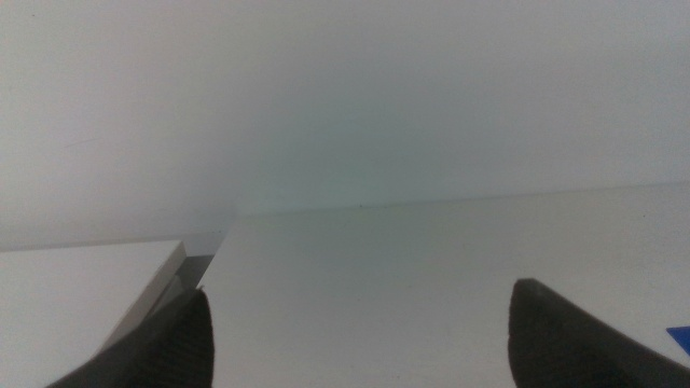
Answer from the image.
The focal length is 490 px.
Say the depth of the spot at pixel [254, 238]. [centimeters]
62.0 centimeters.

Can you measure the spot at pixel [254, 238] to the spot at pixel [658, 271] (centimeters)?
44.1 centimeters.

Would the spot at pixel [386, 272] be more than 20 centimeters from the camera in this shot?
Yes.

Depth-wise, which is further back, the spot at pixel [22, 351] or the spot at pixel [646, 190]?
The spot at pixel [646, 190].

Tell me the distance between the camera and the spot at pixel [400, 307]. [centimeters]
45.1 centimeters.

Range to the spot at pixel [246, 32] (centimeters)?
57.4 centimeters.

